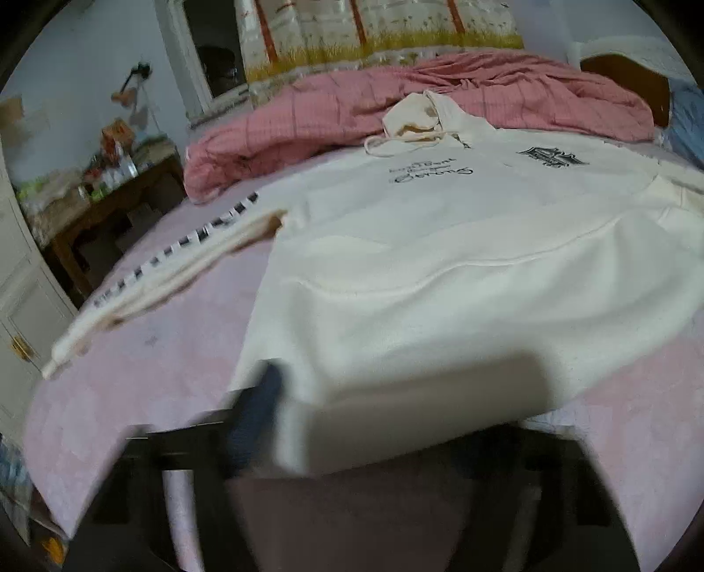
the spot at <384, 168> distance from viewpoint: 14.5 in
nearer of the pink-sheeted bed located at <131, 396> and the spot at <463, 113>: the pink-sheeted bed located at <131, 396>
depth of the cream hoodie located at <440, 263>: 6.3 in
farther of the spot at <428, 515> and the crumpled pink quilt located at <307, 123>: the crumpled pink quilt located at <307, 123>
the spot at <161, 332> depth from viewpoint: 7.8 in
